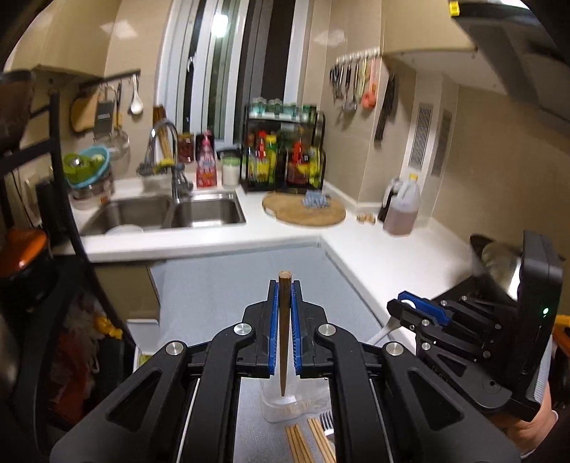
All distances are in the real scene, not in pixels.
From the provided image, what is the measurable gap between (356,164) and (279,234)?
0.45 m

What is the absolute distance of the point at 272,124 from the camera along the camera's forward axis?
1.02 metres

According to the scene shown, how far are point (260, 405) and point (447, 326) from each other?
326 mm

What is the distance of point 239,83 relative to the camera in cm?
96.4

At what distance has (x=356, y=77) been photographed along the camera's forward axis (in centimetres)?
72.3

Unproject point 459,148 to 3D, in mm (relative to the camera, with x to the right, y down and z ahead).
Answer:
(744, -354, 661)

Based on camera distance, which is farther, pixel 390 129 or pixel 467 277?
pixel 390 129

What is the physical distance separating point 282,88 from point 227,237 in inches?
36.03

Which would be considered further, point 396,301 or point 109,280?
point 109,280

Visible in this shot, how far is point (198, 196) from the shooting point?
0.97 meters

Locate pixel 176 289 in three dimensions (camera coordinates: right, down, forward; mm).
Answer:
(-284, 150, 508)

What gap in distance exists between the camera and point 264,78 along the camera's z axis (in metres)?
0.98

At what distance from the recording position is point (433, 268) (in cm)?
61.0

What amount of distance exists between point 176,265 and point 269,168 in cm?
64.1

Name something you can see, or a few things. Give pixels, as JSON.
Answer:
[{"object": "brown wooden chopstick", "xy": [284, 331]}, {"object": "white spoon handle", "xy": [383, 331]}, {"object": "clear plastic container", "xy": [285, 406]}]

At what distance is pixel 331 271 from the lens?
0.63m

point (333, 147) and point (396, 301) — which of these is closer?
point (396, 301)

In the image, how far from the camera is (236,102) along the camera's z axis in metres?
1.01
